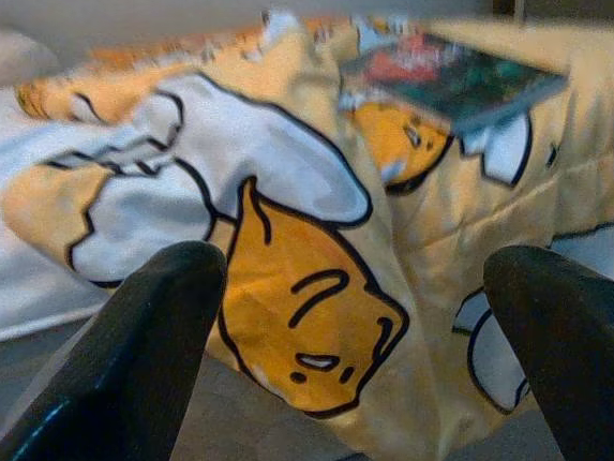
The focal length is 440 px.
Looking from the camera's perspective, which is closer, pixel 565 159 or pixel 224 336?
pixel 224 336

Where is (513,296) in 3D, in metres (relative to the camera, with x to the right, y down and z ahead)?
(0.044, 0.014, 0.090)

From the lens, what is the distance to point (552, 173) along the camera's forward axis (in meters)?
0.37

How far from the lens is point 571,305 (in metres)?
0.07

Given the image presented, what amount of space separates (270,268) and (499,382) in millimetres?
259

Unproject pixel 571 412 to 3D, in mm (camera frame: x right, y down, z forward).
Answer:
(45, 31, 72)

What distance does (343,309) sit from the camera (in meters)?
0.28

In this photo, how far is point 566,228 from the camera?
0.38 meters

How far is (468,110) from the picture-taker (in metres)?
0.38

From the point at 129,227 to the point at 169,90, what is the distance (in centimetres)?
15.2

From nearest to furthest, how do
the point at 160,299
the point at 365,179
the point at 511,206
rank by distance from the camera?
the point at 160,299
the point at 365,179
the point at 511,206

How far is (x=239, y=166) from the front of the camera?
31.5 cm

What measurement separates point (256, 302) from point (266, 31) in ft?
1.09

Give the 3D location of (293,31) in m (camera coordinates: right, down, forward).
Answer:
(-0.014, -0.206, 0.444)

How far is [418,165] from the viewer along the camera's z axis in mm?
356

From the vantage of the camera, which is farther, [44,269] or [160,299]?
[44,269]

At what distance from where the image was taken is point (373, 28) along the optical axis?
0.70 metres

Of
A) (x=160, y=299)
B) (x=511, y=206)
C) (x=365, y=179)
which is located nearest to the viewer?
(x=160, y=299)

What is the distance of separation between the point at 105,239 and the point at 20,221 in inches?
2.72

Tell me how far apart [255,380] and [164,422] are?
0.817 feet

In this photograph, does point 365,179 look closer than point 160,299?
No

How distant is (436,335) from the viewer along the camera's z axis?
13.94 inches

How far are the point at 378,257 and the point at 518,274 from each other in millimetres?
200
